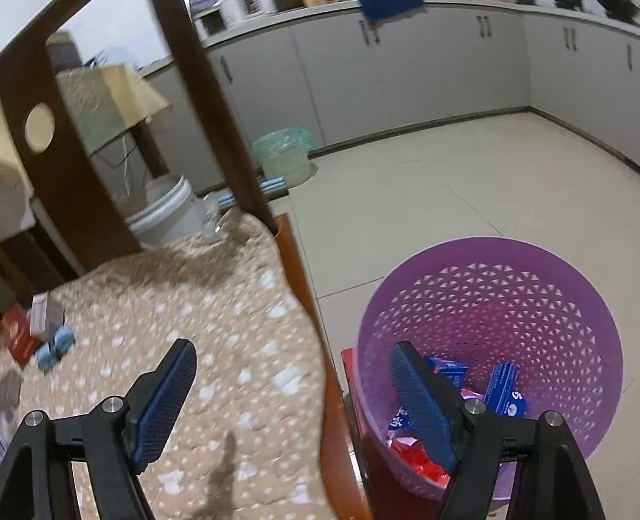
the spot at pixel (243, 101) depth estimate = 1.236 meters.
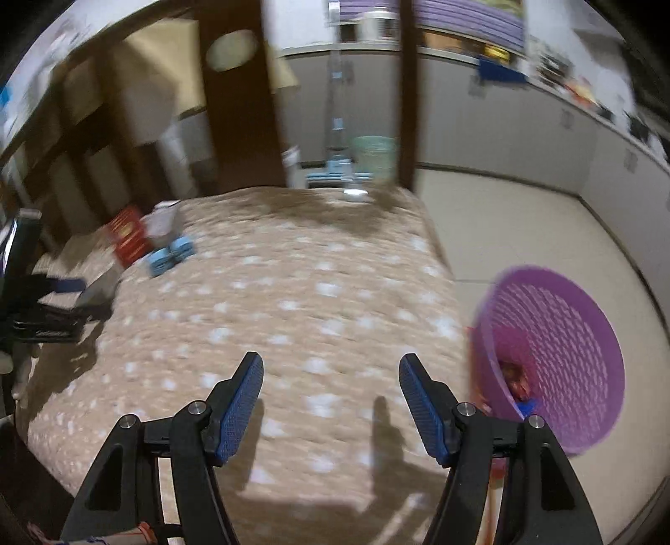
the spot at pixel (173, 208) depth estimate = 0.264 meters.
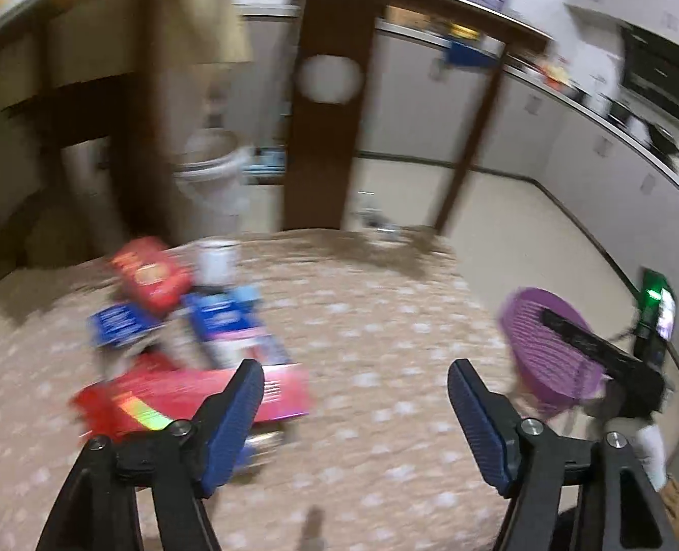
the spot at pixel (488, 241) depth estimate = 1.291 meters.
